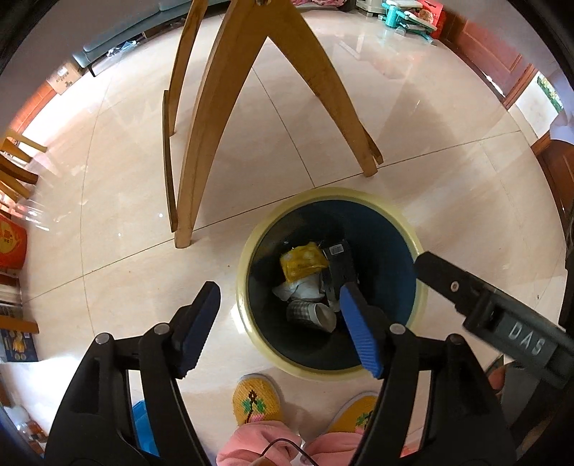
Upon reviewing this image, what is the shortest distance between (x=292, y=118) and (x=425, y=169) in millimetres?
452

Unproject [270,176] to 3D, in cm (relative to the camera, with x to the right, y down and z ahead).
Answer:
(-3.2, -14.0, 57.5)

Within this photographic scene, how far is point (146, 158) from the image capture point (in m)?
0.608

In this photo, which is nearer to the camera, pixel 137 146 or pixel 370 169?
pixel 370 169

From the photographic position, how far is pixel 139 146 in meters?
0.625

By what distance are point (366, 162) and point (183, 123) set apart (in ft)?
2.005

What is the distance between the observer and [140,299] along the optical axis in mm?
495

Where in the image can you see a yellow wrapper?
(303, 261)

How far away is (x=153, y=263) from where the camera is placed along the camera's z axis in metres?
0.521

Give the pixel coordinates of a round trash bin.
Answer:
[248,251]

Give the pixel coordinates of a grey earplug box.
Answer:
[339,266]

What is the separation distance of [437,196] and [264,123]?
23.04 inches

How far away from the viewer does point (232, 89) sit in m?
0.169

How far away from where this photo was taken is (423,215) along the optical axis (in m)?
0.534

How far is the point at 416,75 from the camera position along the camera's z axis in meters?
0.725

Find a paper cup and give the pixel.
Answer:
(310, 315)

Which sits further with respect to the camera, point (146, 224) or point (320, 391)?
point (146, 224)

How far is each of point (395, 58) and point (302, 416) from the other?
59.71 inches

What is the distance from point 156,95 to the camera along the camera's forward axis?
2.296 feet

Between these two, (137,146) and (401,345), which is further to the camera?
(137,146)

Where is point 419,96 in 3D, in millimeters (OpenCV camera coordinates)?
(576, -558, 671)
